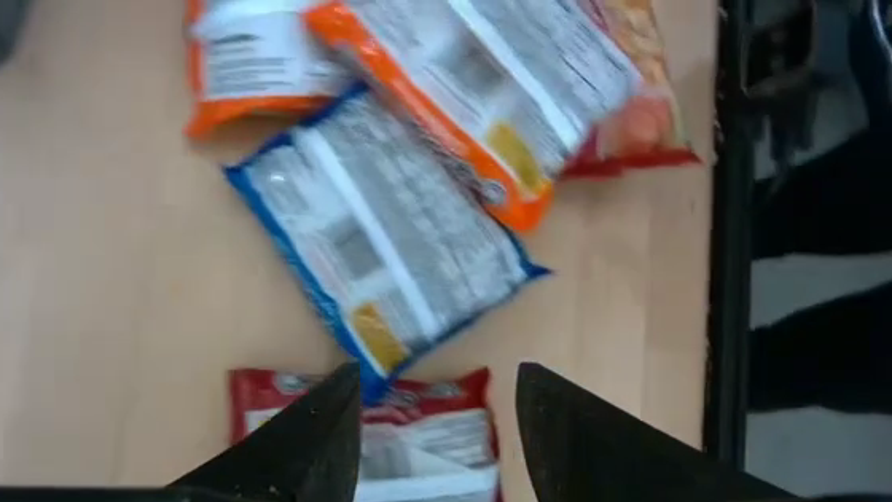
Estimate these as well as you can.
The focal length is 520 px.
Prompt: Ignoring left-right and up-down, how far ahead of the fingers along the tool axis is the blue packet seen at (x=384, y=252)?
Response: 13.9 cm.

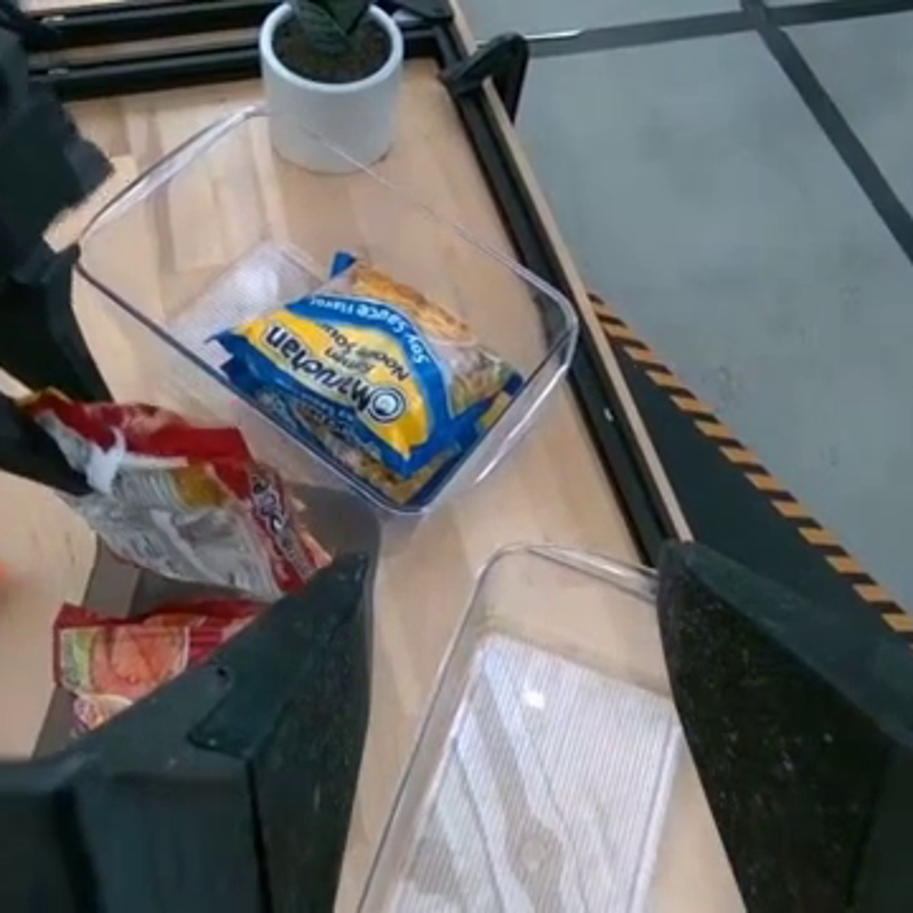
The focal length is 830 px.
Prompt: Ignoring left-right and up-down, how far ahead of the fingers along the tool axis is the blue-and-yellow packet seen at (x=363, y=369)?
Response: 31.9 cm.

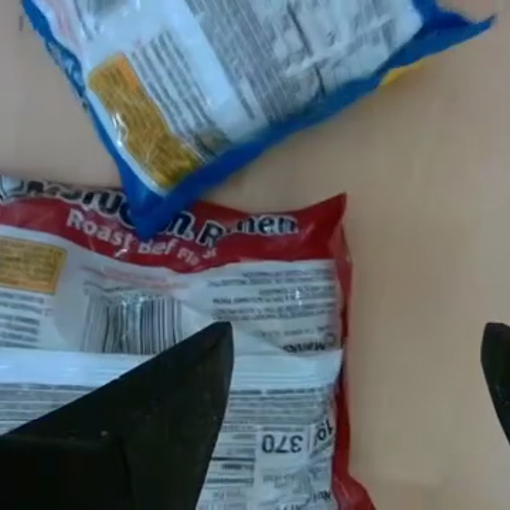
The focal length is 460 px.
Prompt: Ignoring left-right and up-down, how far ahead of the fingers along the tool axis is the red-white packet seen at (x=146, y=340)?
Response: 3.4 cm.

